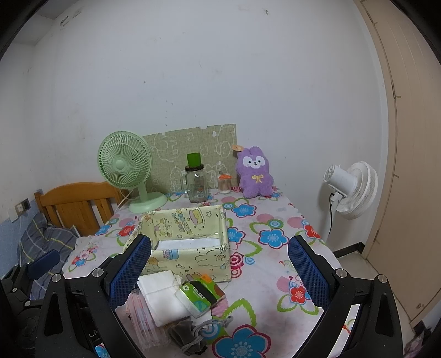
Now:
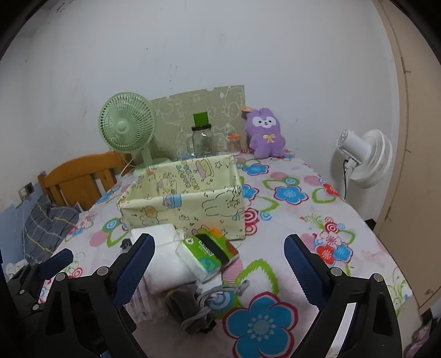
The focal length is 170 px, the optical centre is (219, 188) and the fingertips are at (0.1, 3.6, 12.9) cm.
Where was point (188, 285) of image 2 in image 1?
[185, 321]
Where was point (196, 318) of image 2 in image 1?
[192, 344]
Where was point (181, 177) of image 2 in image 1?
[176, 223]
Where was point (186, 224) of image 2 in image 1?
[182, 270]
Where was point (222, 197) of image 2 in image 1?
[211, 253]
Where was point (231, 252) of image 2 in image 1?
[218, 294]
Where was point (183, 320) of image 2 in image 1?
[182, 345]
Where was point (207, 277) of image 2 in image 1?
[200, 314]
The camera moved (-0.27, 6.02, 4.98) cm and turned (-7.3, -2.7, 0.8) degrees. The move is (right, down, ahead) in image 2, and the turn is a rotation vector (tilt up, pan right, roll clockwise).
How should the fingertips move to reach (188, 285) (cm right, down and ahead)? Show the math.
Same point in image 1: (185, 321)
Lens distortion: too large to triangulate
Depth ≈ 15.4 cm
Right of the camera ≈ -3.2 cm
Down from the camera ≈ 10.1 cm
From the fingertips = (right, down, depth) - fingertips = (-3.2, 10.1, 15.4) - (0.1, 3.6, 12.9) = (-3.3, 6.5, 2.5) cm
Between the fingers? no
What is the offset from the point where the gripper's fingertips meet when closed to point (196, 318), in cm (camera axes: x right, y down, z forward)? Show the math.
Same point in image 1: (192, 344)
Lens distortion: too large to triangulate
Depth ≈ 12.9 cm
Right of the camera ≈ -2.2 cm
Down from the camera ≈ 12.7 cm
From the fingertips = (right, down, depth) - fingertips = (-2.2, 12.7, 12.9) - (0.1, 3.6, 12.9) = (-2.3, 9.1, 0.0) cm
Between the fingers? no
